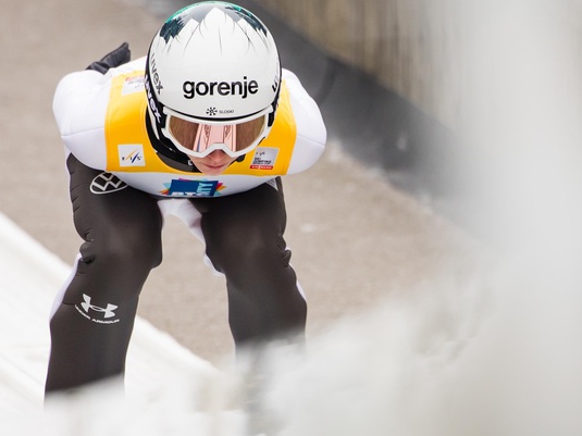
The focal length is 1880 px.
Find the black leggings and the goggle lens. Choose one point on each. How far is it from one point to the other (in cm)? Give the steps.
Black leggings: pixel (139, 251), depth ≈ 340.8 cm
Goggle lens: pixel (214, 136), depth ≈ 327.4 cm
Difference across the image ≈ 25.2 cm
Depth difference = 340.8 - 327.4 = 13.4 cm
Straight-line distance = √(difference across the image² + depth difference²) = √(25.2² + 13.4²) = 28.5 cm
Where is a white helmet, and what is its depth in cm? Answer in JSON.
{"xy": [212, 79], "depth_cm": 322.7}
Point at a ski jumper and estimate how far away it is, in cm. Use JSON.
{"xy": [140, 208], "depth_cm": 347.8}
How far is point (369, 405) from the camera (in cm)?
206.7
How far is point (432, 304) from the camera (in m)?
2.09
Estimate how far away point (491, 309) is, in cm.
205.1
